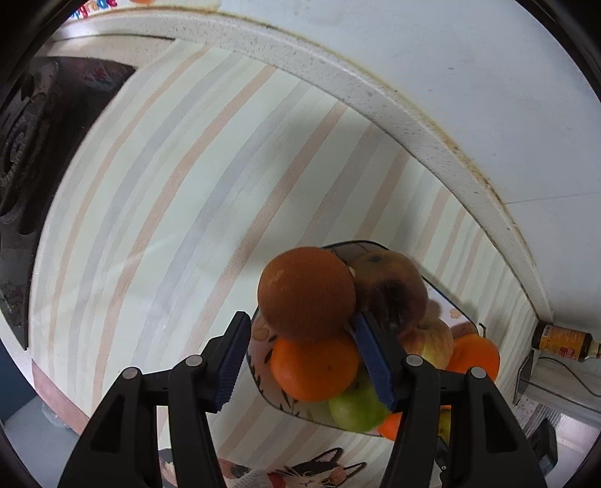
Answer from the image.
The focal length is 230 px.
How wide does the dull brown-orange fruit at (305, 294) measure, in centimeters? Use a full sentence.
The width of the dull brown-orange fruit at (305, 294) is 4.9 cm.
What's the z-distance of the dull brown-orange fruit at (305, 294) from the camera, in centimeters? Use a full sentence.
The camera is separated from the dull brown-orange fruit at (305, 294) by 10.2 cm.
